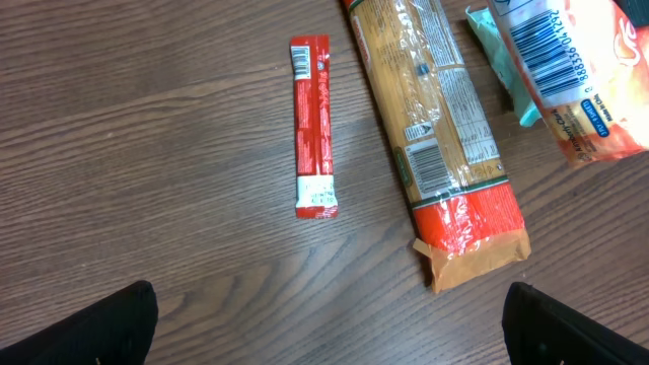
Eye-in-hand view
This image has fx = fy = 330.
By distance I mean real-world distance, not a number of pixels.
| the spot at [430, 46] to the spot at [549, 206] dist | 0.179 m |
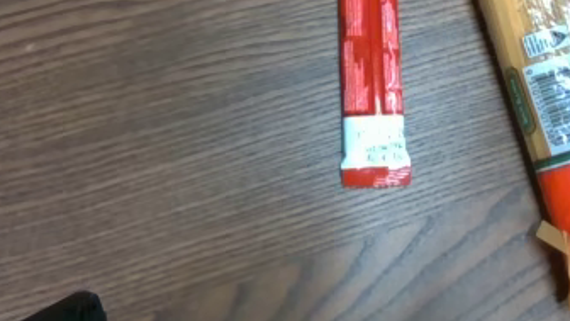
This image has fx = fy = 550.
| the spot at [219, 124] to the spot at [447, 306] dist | 0.140 m |
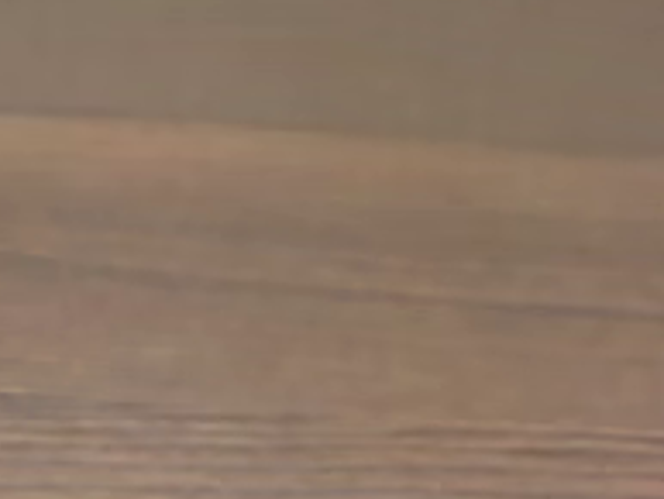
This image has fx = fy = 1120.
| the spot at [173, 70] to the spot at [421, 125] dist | 0.139 m |
